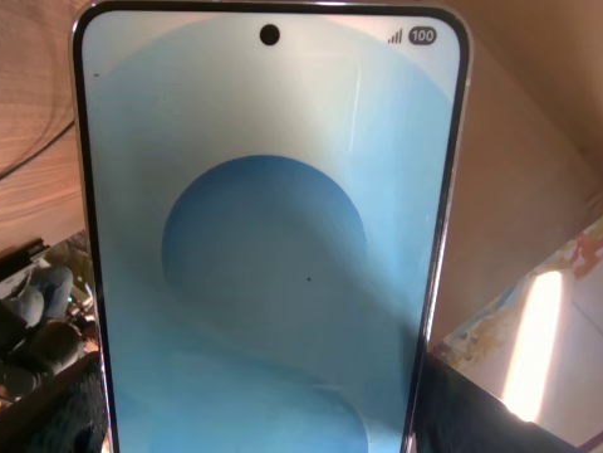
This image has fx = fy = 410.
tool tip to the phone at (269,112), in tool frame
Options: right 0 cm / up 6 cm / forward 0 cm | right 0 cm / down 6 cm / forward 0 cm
right 0 cm / up 6 cm / forward 0 cm
